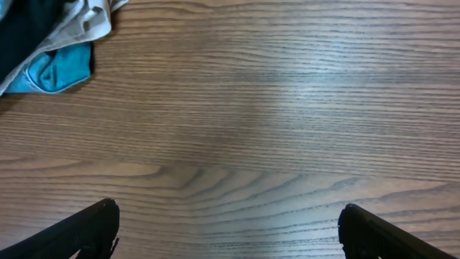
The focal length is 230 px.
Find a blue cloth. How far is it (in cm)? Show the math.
Location: (52, 68)
Endpoints: (44, 52), (53, 92)
Size in the image = √((53 − 44)² + (92 − 52)²) = 41 px
Real size ≈ 3.5 cm
Distance = focal length × real size ÷ size in the image = 230 × 3.5 ÷ 41 = 19.6 cm
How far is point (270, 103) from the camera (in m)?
0.21
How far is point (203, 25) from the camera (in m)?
0.21
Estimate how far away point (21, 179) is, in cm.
26.1
